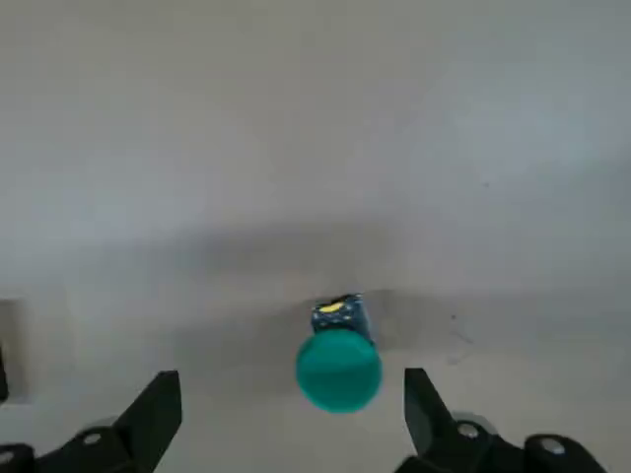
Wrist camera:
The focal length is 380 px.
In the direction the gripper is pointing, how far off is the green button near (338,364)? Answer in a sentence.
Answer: Measured along the approach axis, the fingertips are short of the green button near (338,364) by 14 millimetres.
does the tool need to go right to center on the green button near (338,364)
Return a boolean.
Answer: True
